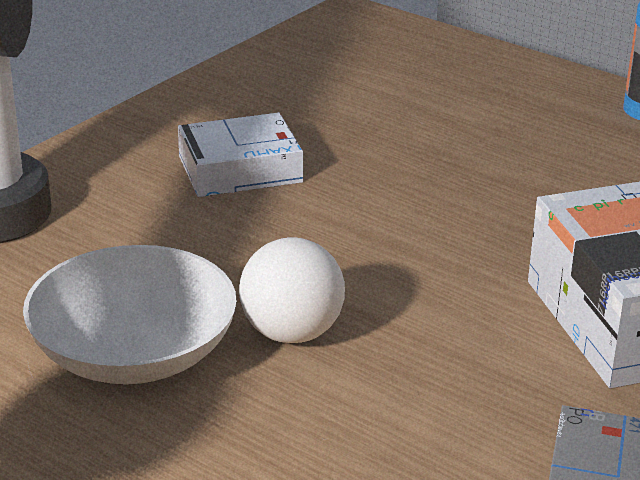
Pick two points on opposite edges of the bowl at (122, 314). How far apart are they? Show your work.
Real size ≈ 12.7 cm
Opposite edges: (23, 314), (232, 314)
Size in the image = 232 - 23 = 209 px
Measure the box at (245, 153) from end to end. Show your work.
Real size ≈ 9.1 cm
Opposite edges: (182, 162), (299, 146)
Size in the image = √((299 - 182)² + (162 - 146)²) = 118 px
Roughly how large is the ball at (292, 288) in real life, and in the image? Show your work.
Real size ≈ 6.5 cm
Opposite edges: (292, 237), (292, 342)
Size in the image = 342 - 237 = 105 px
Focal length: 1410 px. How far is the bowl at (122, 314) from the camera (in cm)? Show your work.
Distance = focal length · real size / size in the image = 1410 · 12.7 / 209 = 85.7 cm
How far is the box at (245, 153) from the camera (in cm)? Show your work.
Distance = focal length · real size / size in the image = 1410 · 9.1 / 118 = 108.7 cm
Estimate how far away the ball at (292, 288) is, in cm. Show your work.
Distance = focal length · real size / size in the image = 1410 · 6.5 / 105 = 87.3 cm
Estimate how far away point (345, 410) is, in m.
0.844
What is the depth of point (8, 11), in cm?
92.1
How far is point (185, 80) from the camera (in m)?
1.221
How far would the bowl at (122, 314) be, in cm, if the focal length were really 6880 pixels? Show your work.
Distance = focal length · real size / size in the image = 6880 · 12.7 / 209 = 418.1 cm
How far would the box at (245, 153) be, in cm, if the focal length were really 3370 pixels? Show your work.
Distance = focal length · real size / size in the image = 3370 · 9.1 / 118 = 259.9 cm
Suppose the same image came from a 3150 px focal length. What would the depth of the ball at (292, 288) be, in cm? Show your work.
Distance = focal length · real size / size in the image = 3150 · 6.5 / 105 = 195.0 cm
